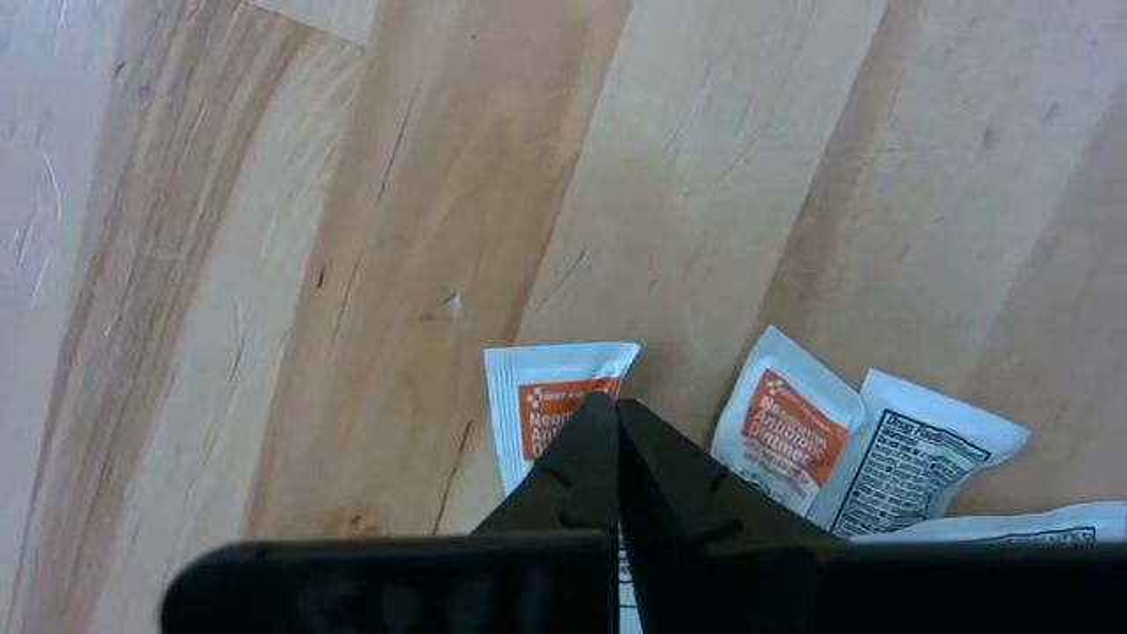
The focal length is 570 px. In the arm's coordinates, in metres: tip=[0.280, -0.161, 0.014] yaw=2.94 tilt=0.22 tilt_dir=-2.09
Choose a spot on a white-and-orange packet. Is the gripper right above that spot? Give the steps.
White-and-orange packet: pixel (537, 388)
Spot straight below the gripper: (614, 409)
Offset right in the image: about -0.016 m
Offset up in the image: about 0.006 m
Image right, in the arm's axes = (cos(yaw), sin(yaw)) = (cos(2.94), sin(2.94)) = (-0.980, 0.200)
Image up, in the arm's axes = (-sin(yaw), cos(yaw)) = (-0.200, -0.980)
Move = offset right * image right + offset up * image up = -0.016 * (-0.980, 0.200) + 0.006 * (-0.200, -0.980) = (0.014, -0.009) m
Goal = tip + move = (0.280, -0.161) + (0.014, -0.009) = (0.294, -0.170) m
Distance to move = sqrt(0.014^2 + (-0.009)^2) = 0.017 m
Lined up (within 0.02 m)? 0.017 < 0.02, so yes
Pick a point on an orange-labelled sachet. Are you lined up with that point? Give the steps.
Orange-labelled sachet: pixel (786, 423)
Spot straight below the gripper: (614, 409)
Offset right in the image: about 0.033 m
Offset up in the image: about -0.001 m
Image right, in the arm's axes = (cos(yaw), sin(yaw)) = (cos(2.94), sin(2.94)) = (-0.980, 0.200)
Image up, in the arm's axes = (-sin(yaw), cos(yaw)) = (-0.200, -0.980)
Move = offset right * image right + offset up * image up = 0.033 * (-0.980, 0.200) + (-0.001) * (-0.200, -0.980) = (-0.032, 0.008) m
Goal = tip + move = (0.280, -0.161) + (-0.032, 0.008) = (0.248, -0.153) m
Distance to move = sqrt((-0.032)^2 + 0.008^2) = 0.033 m
Lined up (within 0.02 m)? 0.033 >= 0.02, so no
